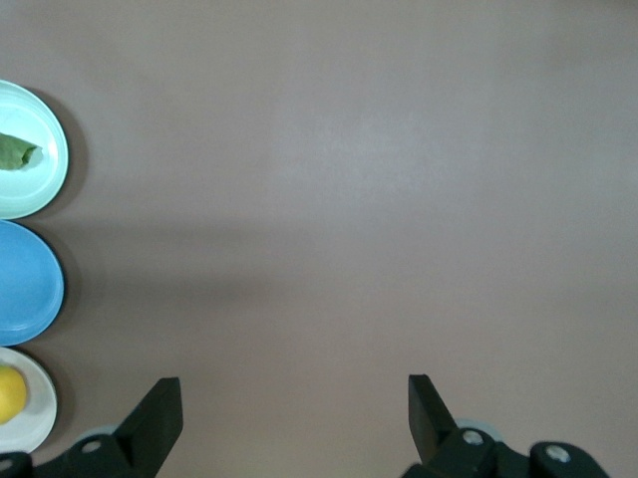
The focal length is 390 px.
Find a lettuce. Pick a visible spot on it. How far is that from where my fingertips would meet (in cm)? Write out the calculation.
Where the fingertips would meet: pixel (295, 380), depth ≈ 16.4 cm
Lettuce: pixel (15, 151), depth ≈ 55.7 cm
Ahead = object depth - fingertip depth = 55.7 - 16.4 = 39.3 cm
Right of the fingertips ≈ -43.5 cm
Down from the fingertips ≈ -18.9 cm
Total distance = √(ahead² + right² + down²) = √(39.3² + (-43.5)² + (-18.9)²) = 61.6 cm
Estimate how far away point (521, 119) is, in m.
0.610
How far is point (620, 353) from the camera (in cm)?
67.8
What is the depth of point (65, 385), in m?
0.633
